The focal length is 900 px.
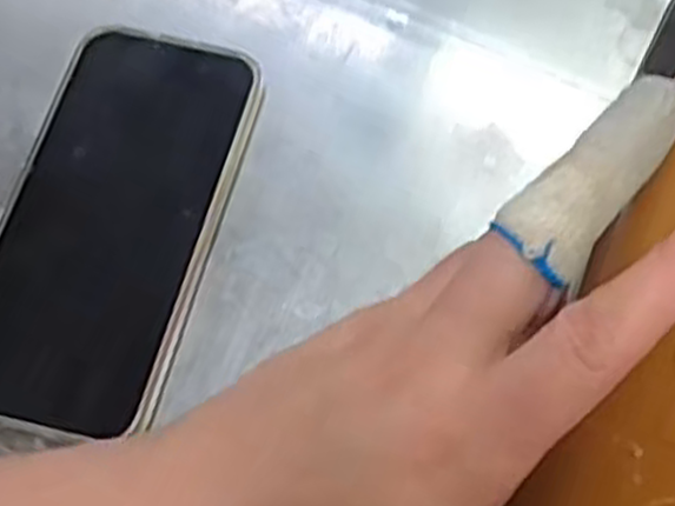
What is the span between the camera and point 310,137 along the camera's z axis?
1.176ft

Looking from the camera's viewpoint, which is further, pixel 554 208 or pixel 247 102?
pixel 247 102

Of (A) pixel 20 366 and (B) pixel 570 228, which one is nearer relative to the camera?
(B) pixel 570 228

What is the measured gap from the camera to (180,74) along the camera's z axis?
1.174 feet

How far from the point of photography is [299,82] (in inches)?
14.46

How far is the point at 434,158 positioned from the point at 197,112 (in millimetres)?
93

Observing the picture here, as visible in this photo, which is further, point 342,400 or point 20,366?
point 20,366

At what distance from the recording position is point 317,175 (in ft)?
1.161

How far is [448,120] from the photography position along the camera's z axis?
1.160 feet

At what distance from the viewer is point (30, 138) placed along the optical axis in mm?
363

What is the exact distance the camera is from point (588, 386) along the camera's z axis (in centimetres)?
19.5

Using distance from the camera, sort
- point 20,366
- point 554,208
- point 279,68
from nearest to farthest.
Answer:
point 554,208, point 20,366, point 279,68

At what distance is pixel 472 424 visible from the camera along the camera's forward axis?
0.200 metres

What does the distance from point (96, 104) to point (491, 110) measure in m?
0.155

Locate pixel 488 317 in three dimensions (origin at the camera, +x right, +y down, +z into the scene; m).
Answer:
(0.036, 0.015, 0.213)

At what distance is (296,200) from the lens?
35.1cm

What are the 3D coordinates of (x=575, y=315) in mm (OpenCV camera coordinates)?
(53, 14, 198)

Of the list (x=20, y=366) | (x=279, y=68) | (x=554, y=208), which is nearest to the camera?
(x=554, y=208)

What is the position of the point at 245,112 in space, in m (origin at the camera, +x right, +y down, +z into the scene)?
(-0.035, -0.055, 0.350)

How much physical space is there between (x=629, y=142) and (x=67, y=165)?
221 mm

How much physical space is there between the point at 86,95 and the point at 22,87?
3.2 centimetres

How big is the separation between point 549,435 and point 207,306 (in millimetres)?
174

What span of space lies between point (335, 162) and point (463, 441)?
0.176 meters
